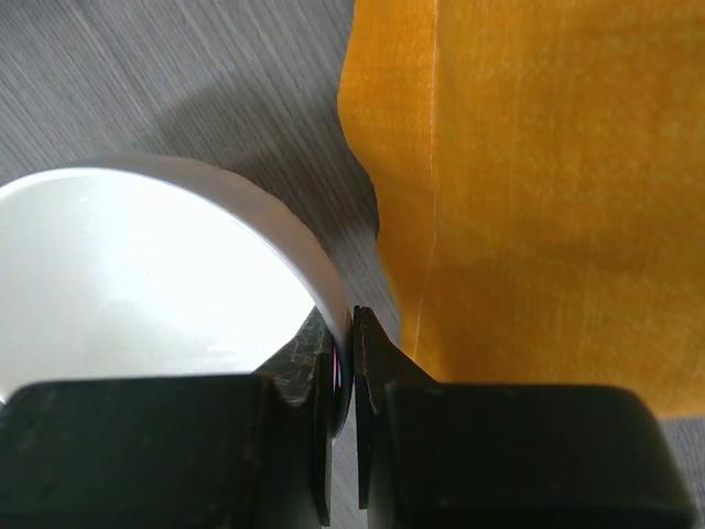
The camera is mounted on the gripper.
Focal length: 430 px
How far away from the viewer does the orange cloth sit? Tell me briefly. 8.3 cm from the camera.
